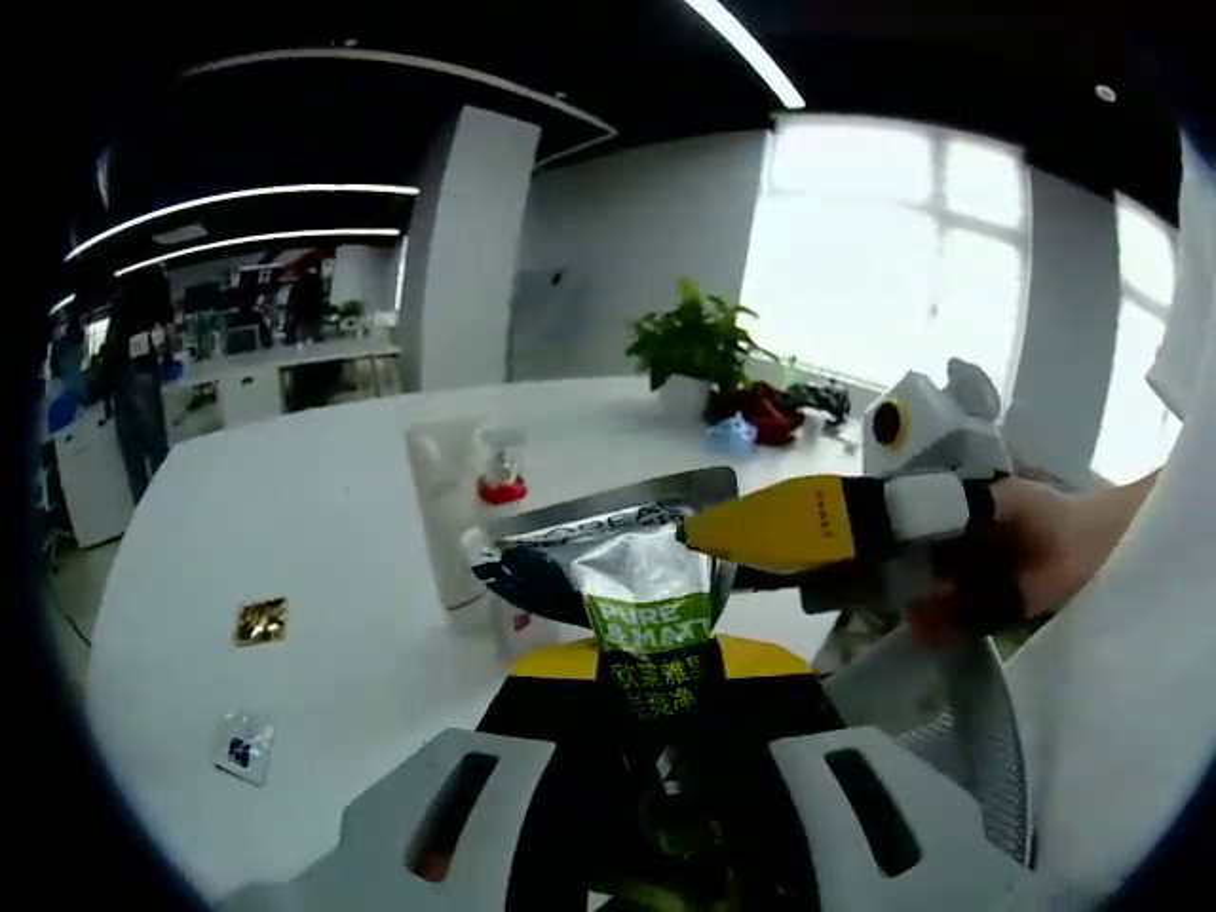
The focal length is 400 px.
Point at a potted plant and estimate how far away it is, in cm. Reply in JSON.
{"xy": [694, 350], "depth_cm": 92.2}
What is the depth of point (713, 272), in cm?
232.2
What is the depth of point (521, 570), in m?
0.114
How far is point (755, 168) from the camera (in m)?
1.973
